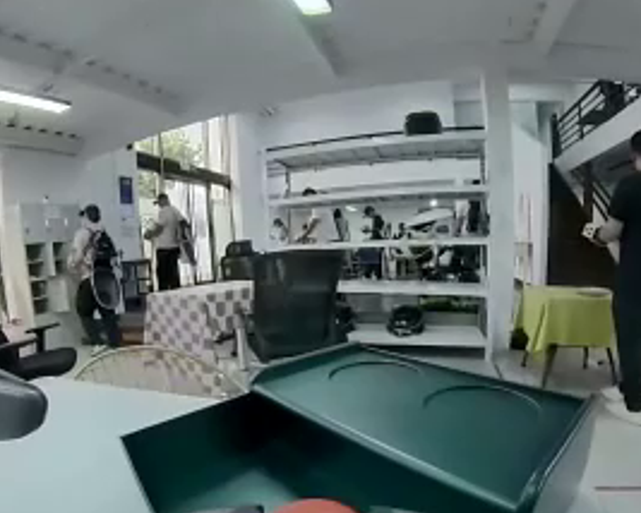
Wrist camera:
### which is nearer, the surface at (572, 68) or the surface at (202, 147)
The surface at (572, 68).

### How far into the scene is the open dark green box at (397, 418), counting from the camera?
23 cm.

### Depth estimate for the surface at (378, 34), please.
317 cm.

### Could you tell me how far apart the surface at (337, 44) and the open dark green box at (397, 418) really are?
378 cm.

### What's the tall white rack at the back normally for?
It's for storing things on its shelves.

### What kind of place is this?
Indoor workspace with white walls and shelving

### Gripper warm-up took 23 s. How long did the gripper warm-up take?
23 s

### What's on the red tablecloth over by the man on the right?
That tablecloth is yellow-green, not red.

